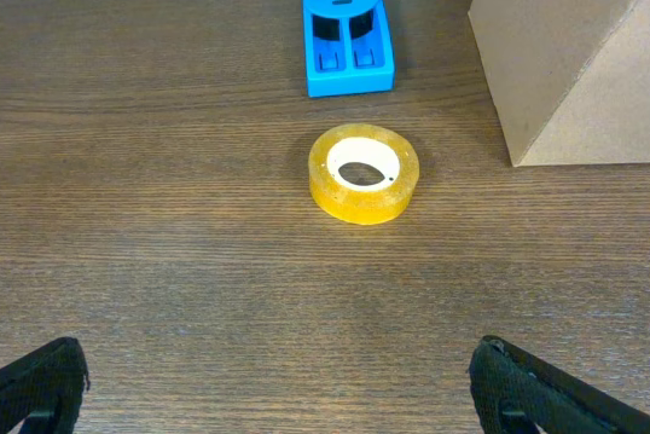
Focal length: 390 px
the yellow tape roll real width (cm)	5.5
